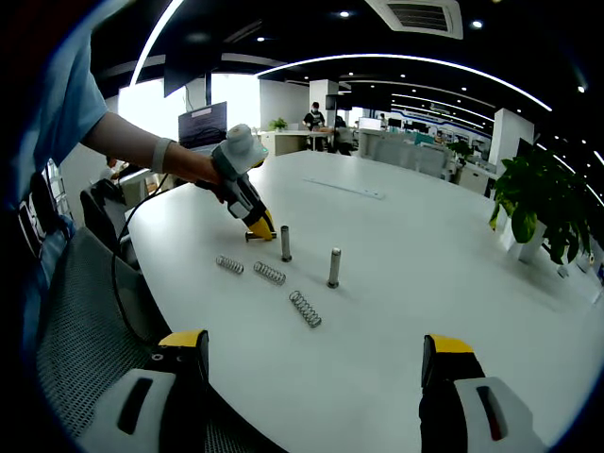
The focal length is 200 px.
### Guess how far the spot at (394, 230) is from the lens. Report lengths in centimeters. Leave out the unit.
40.5

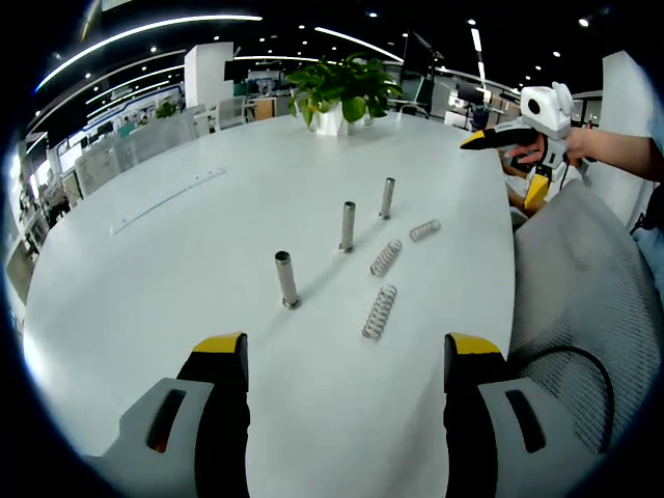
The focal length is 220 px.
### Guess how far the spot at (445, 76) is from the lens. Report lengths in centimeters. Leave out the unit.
405.9

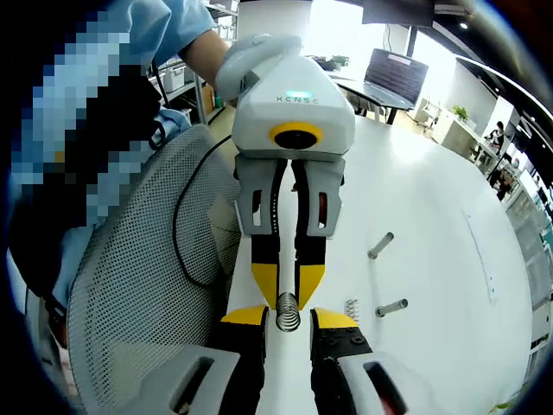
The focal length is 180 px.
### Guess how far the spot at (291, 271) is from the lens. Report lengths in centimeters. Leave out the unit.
24.0

